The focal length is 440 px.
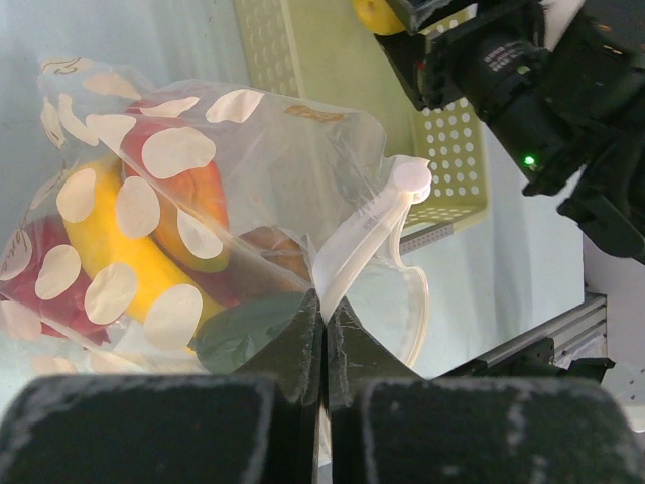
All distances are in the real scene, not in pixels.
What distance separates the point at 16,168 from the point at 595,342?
0.897 meters

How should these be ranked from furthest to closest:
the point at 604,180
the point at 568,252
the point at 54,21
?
the point at 568,252 > the point at 54,21 > the point at 604,180

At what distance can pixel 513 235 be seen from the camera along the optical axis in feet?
2.035

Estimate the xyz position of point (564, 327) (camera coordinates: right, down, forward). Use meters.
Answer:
(0.407, 0.143, 0.714)

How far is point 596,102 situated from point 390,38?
0.205 m

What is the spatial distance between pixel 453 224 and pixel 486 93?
140 millimetres

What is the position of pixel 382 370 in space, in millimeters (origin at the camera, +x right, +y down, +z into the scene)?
(11, 24, 81)

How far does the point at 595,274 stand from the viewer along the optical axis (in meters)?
0.813

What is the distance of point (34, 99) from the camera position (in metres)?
0.288

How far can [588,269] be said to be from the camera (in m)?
0.823

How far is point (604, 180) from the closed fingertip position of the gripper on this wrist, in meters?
0.213

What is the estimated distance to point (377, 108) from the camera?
45.6cm

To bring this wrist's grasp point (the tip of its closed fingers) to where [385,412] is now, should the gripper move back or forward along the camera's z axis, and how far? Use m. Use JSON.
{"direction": "back", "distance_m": 0.117}

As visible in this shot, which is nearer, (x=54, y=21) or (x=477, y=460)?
(x=477, y=460)

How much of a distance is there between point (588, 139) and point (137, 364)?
27.5 centimetres

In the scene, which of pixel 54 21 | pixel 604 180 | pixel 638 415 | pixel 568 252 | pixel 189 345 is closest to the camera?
pixel 189 345

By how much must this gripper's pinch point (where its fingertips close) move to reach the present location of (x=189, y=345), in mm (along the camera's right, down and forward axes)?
(-53, 21, 19)

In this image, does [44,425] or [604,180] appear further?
[604,180]

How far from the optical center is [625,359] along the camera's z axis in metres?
0.797

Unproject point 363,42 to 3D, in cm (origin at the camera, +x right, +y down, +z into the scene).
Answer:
(4.2, -20.4, 44.2)

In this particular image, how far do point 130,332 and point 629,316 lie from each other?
0.884 meters

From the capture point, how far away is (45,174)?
0.961 ft

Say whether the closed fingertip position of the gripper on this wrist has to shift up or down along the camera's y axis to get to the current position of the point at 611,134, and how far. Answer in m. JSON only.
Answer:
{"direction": "up", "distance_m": 0.082}

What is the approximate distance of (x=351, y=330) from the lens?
4.06 inches

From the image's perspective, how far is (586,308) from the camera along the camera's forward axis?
759 mm

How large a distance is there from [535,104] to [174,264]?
0.819 ft

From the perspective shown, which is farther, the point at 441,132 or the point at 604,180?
the point at 441,132
